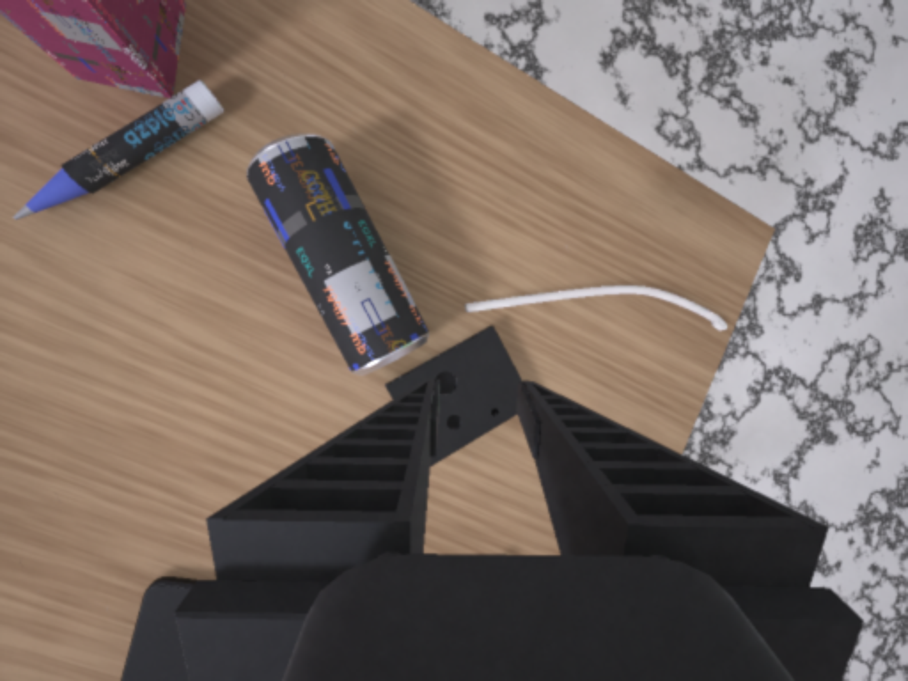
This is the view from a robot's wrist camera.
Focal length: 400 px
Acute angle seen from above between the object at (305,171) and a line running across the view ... 62°
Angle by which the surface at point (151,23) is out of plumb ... 0°
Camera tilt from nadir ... 10°
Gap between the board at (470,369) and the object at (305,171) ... 13 millimetres
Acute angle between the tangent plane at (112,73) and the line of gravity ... 0°
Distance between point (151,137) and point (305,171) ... 103 millimetres
